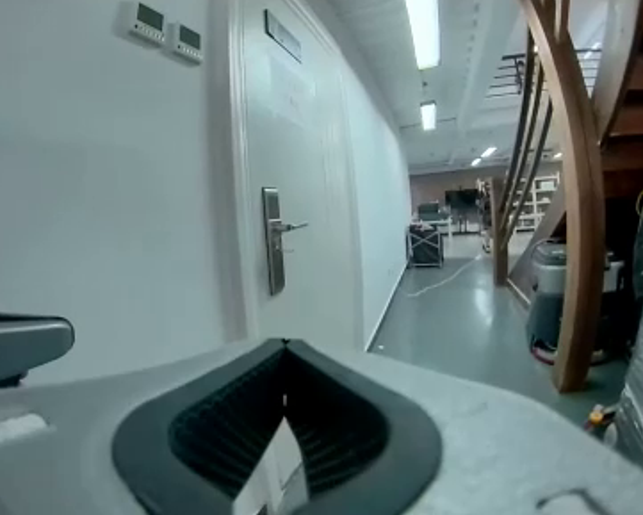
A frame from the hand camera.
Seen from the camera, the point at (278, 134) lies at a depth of 82cm.
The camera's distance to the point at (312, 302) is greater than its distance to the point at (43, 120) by 87cm.
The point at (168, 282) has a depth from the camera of 47cm.
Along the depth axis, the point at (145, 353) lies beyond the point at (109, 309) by 6cm.
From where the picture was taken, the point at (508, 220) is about 261cm away.
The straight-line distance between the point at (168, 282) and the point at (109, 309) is 13cm.
